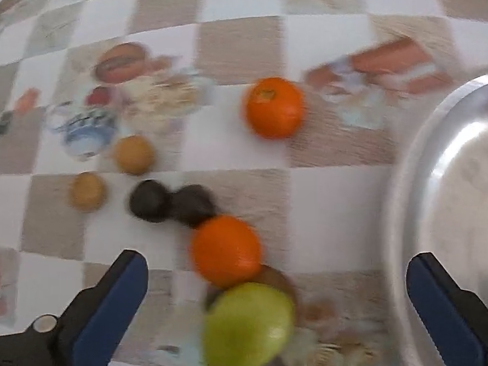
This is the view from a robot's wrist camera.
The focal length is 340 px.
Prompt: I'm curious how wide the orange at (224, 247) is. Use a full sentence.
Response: Side to side, the width of the orange at (224, 247) is about 35 mm.

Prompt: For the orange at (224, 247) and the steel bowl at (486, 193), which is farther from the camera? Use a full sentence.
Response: Of the orange at (224, 247) and the steel bowl at (486, 193), the one sitting further away is the steel bowl.

